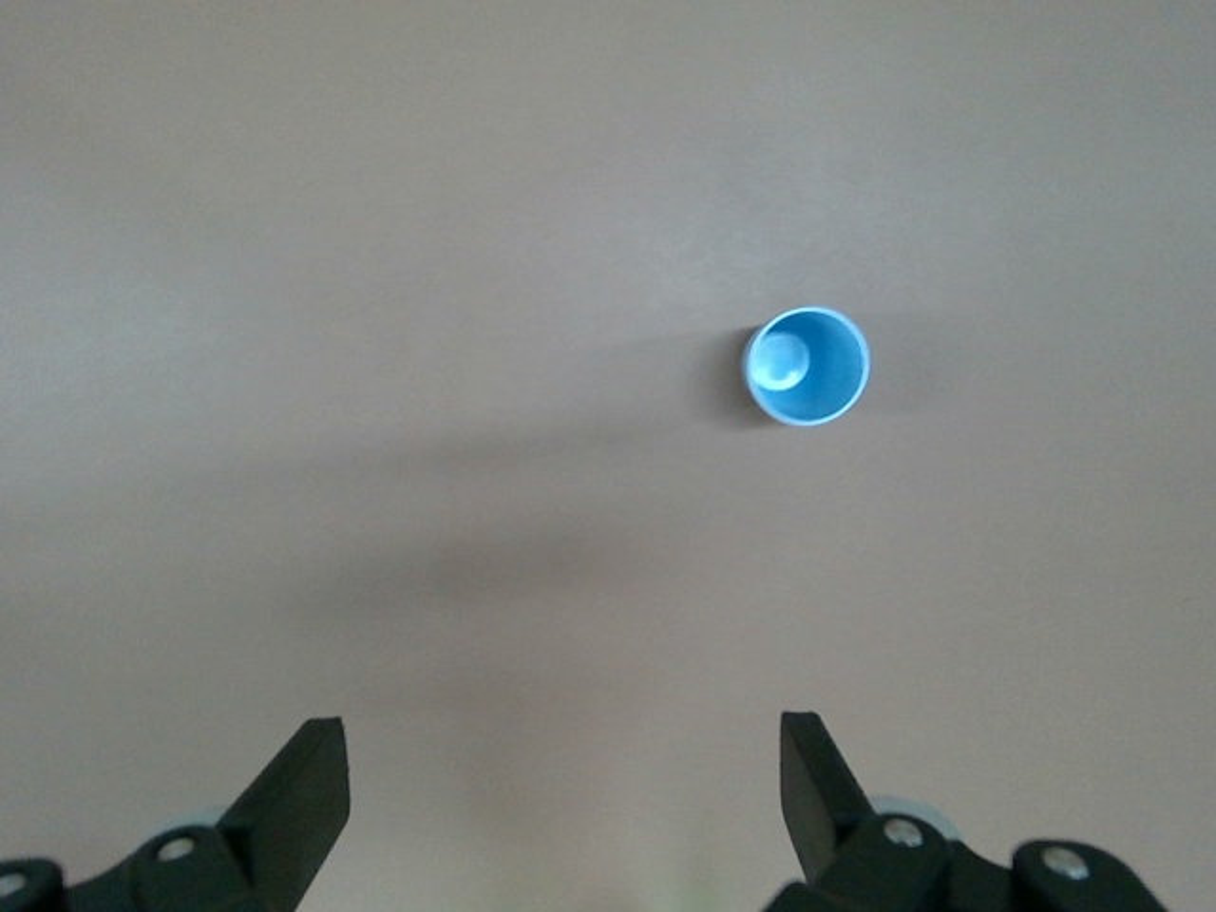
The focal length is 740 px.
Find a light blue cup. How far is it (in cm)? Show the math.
Pixel: (808, 356)
Edges: (806, 308), (806, 424)
Span in pixels = 424 - 308 = 116 px
True span ≈ 8.6 cm
Distance = focal length · true span / span in pixels = 740 · 8.6 / 116 = 54.9 cm
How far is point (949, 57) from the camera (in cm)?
55.0
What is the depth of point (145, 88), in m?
0.574
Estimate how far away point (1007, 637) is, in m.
0.624
